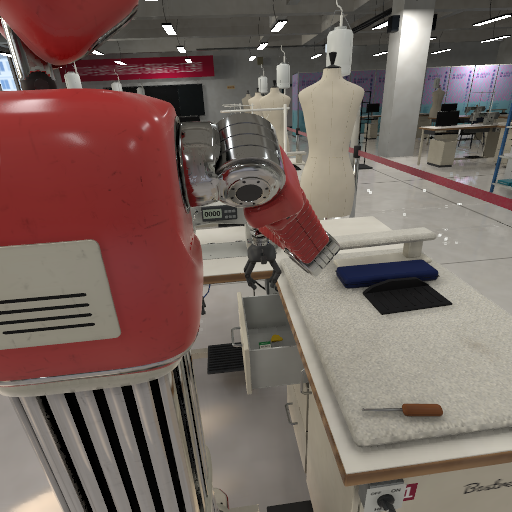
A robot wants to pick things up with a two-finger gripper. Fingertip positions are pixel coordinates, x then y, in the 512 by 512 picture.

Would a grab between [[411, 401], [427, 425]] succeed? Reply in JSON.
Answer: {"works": true}

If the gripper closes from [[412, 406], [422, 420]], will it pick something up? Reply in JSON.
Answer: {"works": true}

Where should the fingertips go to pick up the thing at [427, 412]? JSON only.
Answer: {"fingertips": [[398, 405], [404, 421]]}

